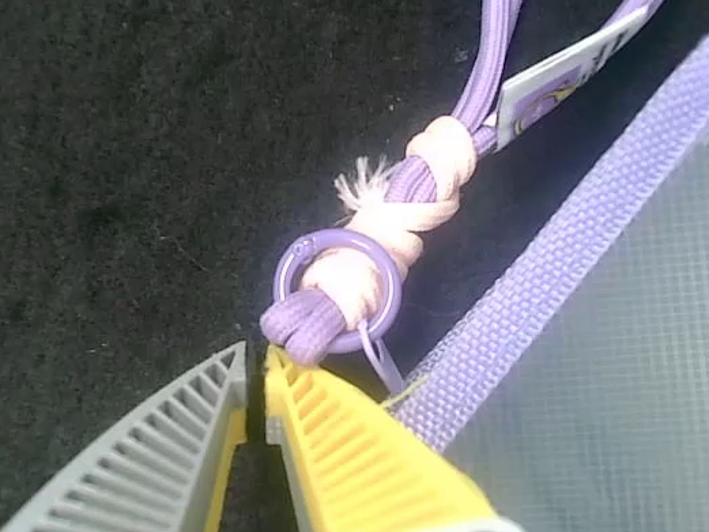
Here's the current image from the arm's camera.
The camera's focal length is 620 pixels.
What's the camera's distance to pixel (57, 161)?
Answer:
14.2cm
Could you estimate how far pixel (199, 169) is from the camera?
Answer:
14.3cm
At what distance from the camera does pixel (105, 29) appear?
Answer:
14.5cm
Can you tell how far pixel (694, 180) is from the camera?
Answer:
14.3cm
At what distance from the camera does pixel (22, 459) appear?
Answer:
13.8cm
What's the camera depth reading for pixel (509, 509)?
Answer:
13.8cm
